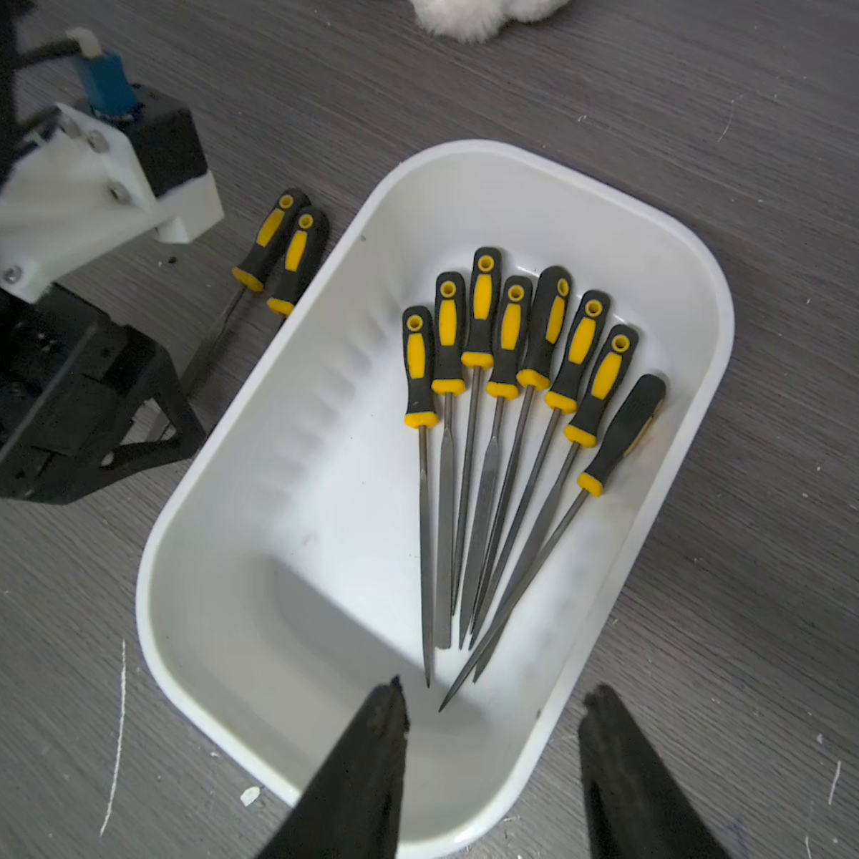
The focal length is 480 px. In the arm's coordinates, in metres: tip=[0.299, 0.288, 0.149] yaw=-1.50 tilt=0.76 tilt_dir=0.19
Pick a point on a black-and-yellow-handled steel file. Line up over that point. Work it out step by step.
Black-and-yellow-handled steel file: pixel (419, 347)
Going straight down, the gripper lands at: (535, 639)
Offset right in the image ≈ -0.055 m
Offset up in the image ≈ 0.127 m
Image right, in the arm's axes = (cos(yaw), sin(yaw)) = (cos(-1.50), sin(-1.50)) = (0.071, -0.997)
Image up, in the arm's axes = (-sin(yaw), cos(yaw)) = (0.997, 0.071)
Move = offset right * image right + offset up * image up = -0.055 * (0.071, -0.997) + 0.127 * (0.997, 0.071) = (0.123, 0.064) m
Target = tip + move = (0.299, 0.288) + (0.123, 0.064) = (0.422, 0.352) m
Length of the move = sqrt(0.123^2 + 0.064^2) = 0.139 m
Lined up before the move (within 0.02 m)? 0.139 >= 0.02, so no
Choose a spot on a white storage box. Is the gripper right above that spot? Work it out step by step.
White storage box: pixel (280, 570)
Going straight down, the gripper lands at: (535, 639)
Offset right in the image ≈ -0.125 m
Offset up in the image ≈ 0.028 m
Image right, in the arm's axes = (cos(yaw), sin(yaw)) = (cos(-1.50), sin(-1.50)) = (0.071, -0.997)
Image up, in the arm's axes = (-sin(yaw), cos(yaw)) = (0.997, 0.071)
Move = offset right * image right + offset up * image up = -0.125 * (0.071, -0.997) + 0.028 * (0.997, 0.071) = (0.019, 0.127) m
Target = tip + move = (0.299, 0.288) + (0.019, 0.127) = (0.318, 0.415) m
Length of the move = sqrt(0.019^2 + 0.127^2) = 0.128 m
Lined up (within 0.02 m)? 0.128 >= 0.02, so no
